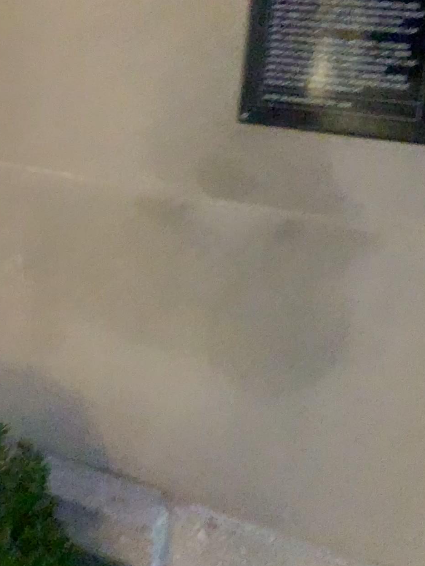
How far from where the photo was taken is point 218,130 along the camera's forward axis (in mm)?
1066

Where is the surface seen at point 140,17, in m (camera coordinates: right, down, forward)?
(-0.11, -0.39, 1.06)

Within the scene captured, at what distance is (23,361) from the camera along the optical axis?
51.1 inches

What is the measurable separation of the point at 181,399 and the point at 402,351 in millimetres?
373

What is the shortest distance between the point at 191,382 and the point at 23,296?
332 millimetres

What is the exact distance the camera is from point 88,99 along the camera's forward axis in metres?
1.13

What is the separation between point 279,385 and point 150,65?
0.53 metres

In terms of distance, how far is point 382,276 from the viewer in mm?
1029

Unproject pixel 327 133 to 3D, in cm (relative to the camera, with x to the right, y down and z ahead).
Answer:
(16, -21, 100)

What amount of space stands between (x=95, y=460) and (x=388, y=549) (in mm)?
516

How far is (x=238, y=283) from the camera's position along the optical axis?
1.12 m

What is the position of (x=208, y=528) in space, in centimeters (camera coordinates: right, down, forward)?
(-1, 41, 123)

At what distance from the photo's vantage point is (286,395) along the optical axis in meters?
1.14

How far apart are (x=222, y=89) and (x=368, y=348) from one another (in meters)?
0.43

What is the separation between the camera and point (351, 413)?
43.4 inches

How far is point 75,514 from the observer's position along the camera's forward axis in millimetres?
1196

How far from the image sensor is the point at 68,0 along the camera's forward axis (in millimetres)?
1094

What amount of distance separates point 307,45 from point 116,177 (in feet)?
1.19
